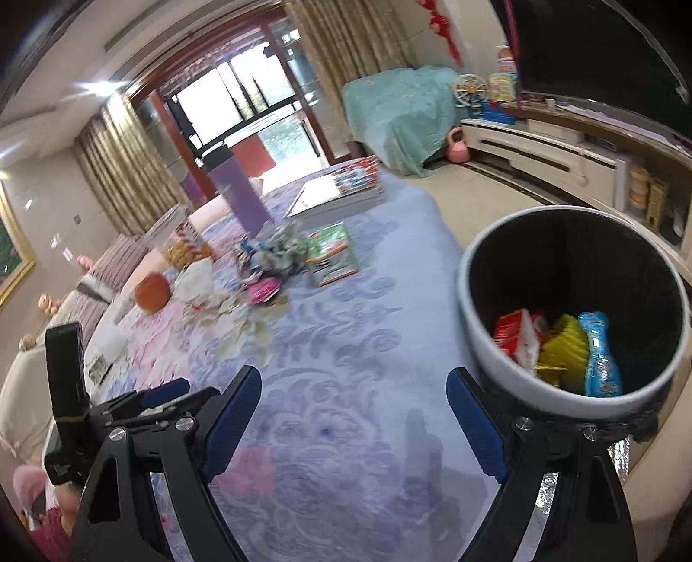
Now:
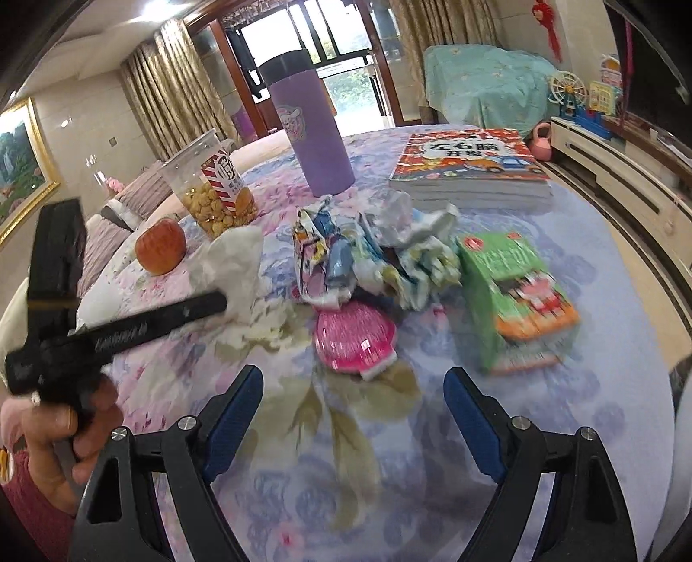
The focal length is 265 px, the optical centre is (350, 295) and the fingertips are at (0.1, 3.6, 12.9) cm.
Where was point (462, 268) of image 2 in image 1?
[307, 246]
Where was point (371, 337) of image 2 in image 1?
[268, 285]
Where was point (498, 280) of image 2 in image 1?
[321, 246]
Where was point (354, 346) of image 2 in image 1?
[261, 291]
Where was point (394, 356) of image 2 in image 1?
[277, 290]
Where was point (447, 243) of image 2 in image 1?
[298, 237]
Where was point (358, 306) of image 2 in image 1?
[264, 277]
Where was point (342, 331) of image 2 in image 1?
[257, 288]
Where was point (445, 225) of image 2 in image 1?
[295, 230]
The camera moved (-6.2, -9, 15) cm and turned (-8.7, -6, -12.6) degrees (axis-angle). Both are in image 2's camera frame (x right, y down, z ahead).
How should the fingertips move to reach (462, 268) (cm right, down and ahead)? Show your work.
In image 1: (307, 246)
Lens distortion: too large to triangulate
Estimated depth ≈ 14.7 cm
Right of the camera ≈ 6.6 cm
Down from the camera ≈ -1.6 cm
From the fingertips = (right, down, depth) − fingertips = (6.6, -1.6, 14.7) − (0.1, 3.6, 12.9) = (6.5, -5.2, 1.8) cm
Would closing now pinch that exact spot? no
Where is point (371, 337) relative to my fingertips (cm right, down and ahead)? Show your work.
In image 1: (268, 285)
Lens distortion: small
Without the rotation = (268, 285) rotated by (8.7, 6, 12.6) degrees = (304, 231)
Parallax in y = 231 − 337 = -106 px
Pixels from centre = 231 − 295 = -64 px
Depth = (focal length × move down − pixels from centre × move ahead) / parallax = (265 × (-9) − (-64) × 15) / (-106) = (-2385 − (-960)) / (-106) = -1425 / (-106) = 13.4 cm
Right of the camera = (x − centre x) × depth / focal length = (371 − 350) × 13.4 / 265 = 1.1 cm
Down from the camera = (y − centre y) × depth / focal length = (337 − 295) × 13.4 / 265 = 2.1 cm
From the fingertips = (right, down, depth) − fingertips = (1.1, 2.1, 13.4) − (0.1, 3.6, 12.9) = (1.0, -1.5, 0.5) cm
Would closing now pinch that exact spot? maybe
